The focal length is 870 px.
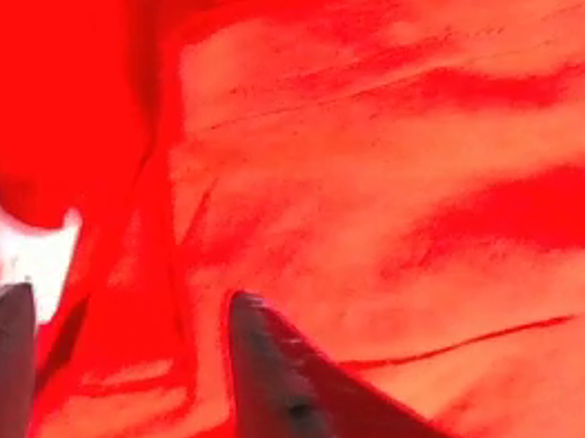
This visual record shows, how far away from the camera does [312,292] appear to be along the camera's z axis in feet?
0.65

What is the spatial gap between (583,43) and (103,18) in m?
0.10

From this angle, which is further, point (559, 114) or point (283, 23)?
point (559, 114)

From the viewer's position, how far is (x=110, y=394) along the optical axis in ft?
0.64

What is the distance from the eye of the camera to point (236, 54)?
0.16m

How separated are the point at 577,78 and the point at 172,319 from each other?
0.329 feet

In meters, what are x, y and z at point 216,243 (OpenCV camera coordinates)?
(-0.016, 0.005, 0.183)

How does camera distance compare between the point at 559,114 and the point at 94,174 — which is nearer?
the point at 94,174

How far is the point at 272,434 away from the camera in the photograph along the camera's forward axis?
3.45 inches

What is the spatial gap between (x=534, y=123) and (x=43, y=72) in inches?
4.12

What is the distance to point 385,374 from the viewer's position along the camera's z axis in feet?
0.72

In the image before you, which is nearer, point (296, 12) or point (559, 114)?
point (296, 12)

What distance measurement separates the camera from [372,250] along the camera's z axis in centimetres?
19.7

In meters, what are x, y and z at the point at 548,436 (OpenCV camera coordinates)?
(0.072, 0.062, 0.265)

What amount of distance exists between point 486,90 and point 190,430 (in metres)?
0.10

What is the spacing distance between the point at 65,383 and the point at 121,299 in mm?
24

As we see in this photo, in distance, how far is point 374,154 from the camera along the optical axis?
18.4 centimetres

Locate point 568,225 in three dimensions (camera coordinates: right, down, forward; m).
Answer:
(0.062, 0.001, 0.213)

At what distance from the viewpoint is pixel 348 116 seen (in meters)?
0.18

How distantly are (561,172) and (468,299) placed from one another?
0.04 metres

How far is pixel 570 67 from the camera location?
0.19 meters
